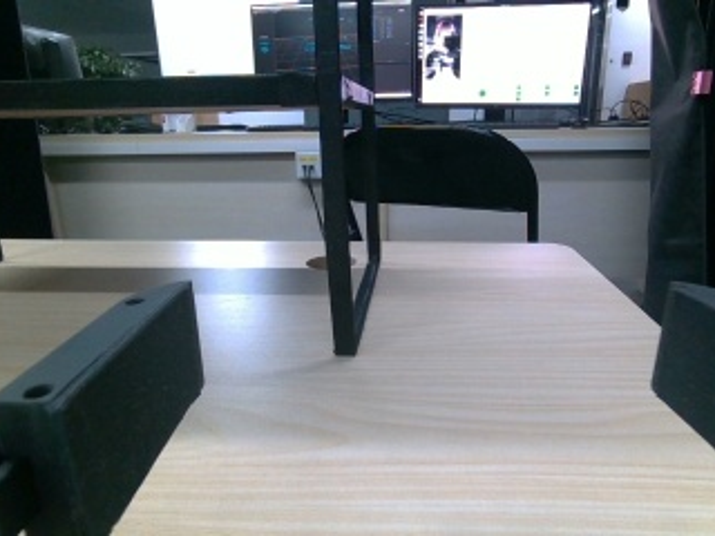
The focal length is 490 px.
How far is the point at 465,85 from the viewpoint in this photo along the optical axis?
69.66 inches

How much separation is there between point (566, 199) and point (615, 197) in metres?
0.145

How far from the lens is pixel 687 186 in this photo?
3.621 feet

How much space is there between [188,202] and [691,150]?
1499 mm

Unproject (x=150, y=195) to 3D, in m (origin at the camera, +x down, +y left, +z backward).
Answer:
(-0.251, 0.711, -1.715)

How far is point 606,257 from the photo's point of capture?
58.16 inches

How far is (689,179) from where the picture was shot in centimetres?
110.3

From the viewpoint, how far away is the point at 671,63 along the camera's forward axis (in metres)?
1.164

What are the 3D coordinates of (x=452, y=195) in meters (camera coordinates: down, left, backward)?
(-0.148, -0.195, -0.985)

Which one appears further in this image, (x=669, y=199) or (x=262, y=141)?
(x=262, y=141)

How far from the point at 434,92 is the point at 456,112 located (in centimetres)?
12.6

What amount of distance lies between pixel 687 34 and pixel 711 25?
0.057m

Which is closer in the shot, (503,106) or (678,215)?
(678,215)

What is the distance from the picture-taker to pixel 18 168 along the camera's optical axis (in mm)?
1348

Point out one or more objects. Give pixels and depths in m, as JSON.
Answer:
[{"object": "black chair", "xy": [445, 168], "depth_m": 0.967}]

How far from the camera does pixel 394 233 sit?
1549 mm

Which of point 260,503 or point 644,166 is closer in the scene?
point 260,503

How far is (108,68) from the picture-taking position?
4130mm
